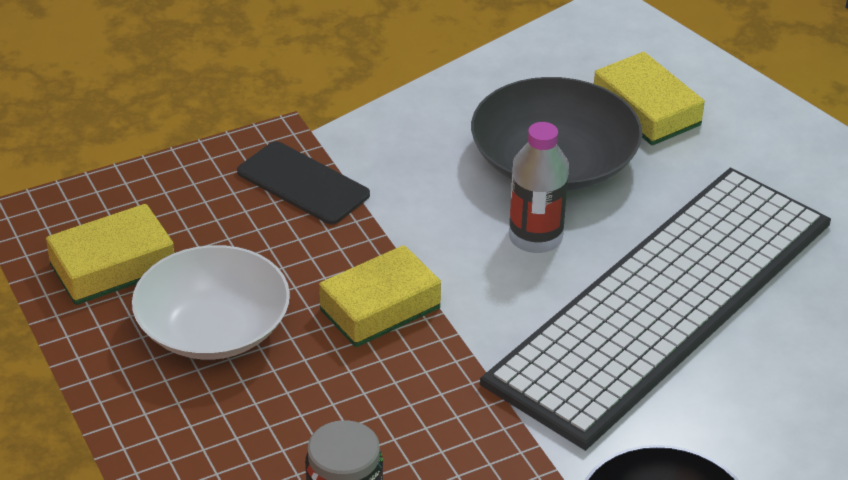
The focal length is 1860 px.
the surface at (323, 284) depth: 6 ft.
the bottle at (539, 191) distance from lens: 6 ft.
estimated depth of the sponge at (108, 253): 6 ft.
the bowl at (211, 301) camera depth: 6 ft.
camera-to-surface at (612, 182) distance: 7 ft.
